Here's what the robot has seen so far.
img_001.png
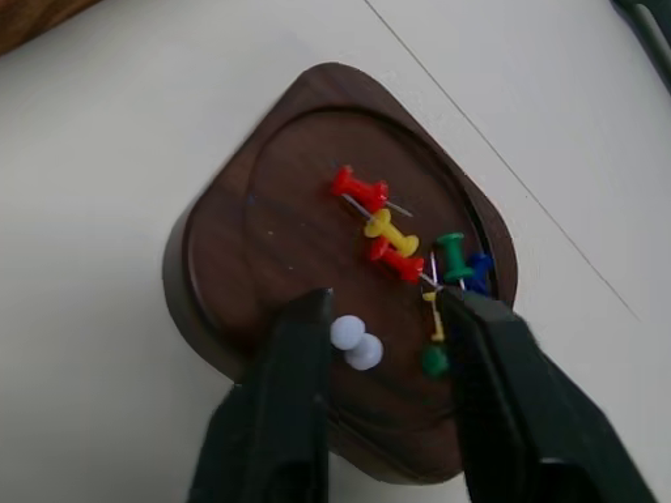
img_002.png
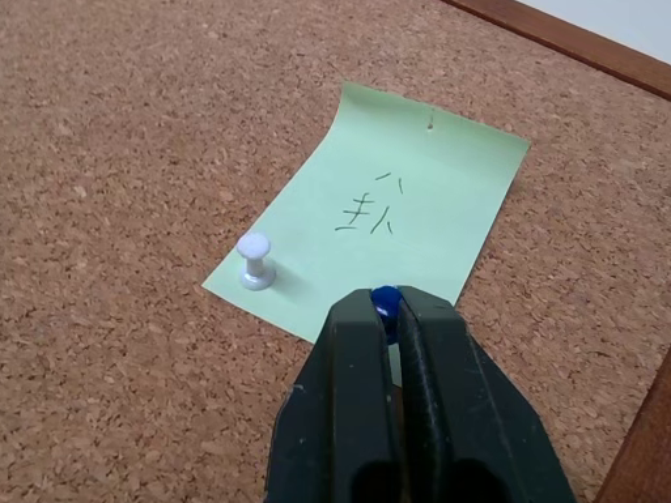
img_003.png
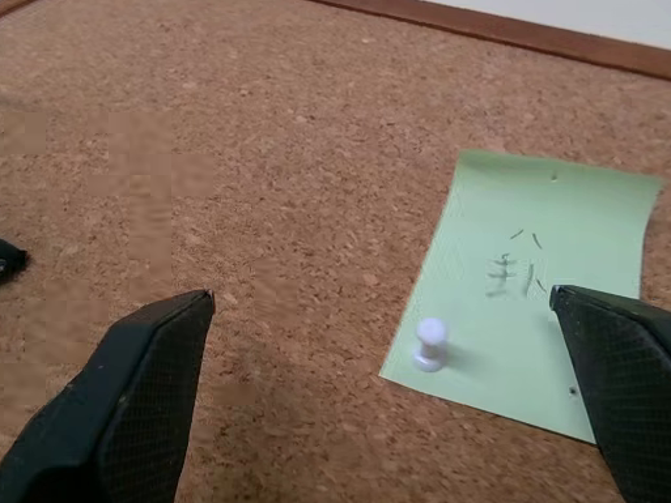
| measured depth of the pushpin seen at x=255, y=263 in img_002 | 0.107 m |
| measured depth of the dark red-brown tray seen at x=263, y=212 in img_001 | 0.116 m |
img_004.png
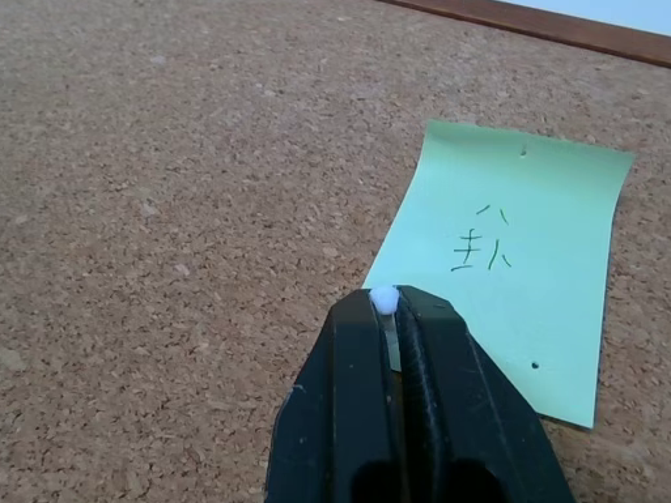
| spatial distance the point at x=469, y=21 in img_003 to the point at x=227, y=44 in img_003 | 0.103 m |
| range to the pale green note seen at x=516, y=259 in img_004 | 0.120 m |
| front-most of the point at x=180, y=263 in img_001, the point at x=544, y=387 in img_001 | the point at x=544, y=387 in img_001 |
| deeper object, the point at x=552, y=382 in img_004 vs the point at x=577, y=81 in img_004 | the point at x=577, y=81 in img_004 |
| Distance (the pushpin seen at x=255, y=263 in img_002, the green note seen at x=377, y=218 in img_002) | 0.034 m |
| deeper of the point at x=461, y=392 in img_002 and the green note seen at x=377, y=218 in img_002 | the green note seen at x=377, y=218 in img_002 |
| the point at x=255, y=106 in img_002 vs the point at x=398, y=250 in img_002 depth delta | 0.030 m |
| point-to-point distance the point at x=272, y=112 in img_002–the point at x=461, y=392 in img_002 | 0.107 m |
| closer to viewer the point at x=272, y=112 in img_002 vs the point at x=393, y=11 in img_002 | the point at x=272, y=112 in img_002 |
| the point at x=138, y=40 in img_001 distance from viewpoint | 0.124 m |
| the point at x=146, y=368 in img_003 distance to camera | 0.070 m |
